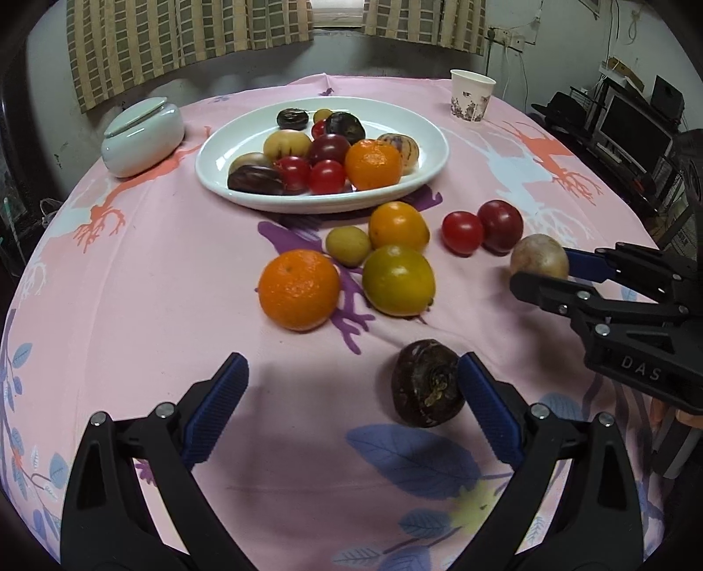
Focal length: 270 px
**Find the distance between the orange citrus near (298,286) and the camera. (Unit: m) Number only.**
0.133

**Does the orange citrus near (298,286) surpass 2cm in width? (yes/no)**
Yes.

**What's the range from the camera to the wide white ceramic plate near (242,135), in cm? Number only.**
27.3

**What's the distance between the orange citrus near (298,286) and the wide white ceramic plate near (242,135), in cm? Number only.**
24.8

